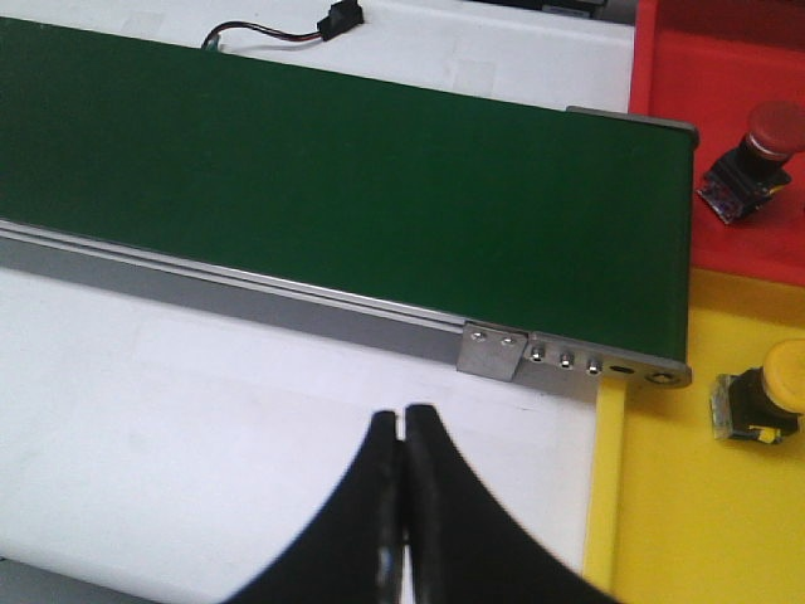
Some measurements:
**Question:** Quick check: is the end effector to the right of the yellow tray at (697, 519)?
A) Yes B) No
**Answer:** B

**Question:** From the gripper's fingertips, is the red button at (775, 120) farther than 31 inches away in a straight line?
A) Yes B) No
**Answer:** B

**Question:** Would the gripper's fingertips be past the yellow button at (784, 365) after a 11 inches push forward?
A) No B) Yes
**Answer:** B

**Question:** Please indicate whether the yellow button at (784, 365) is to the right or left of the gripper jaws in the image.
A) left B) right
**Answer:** B

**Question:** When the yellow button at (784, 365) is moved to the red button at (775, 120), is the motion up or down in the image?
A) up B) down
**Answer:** A

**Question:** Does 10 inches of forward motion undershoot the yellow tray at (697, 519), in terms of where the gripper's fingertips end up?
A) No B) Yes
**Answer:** A

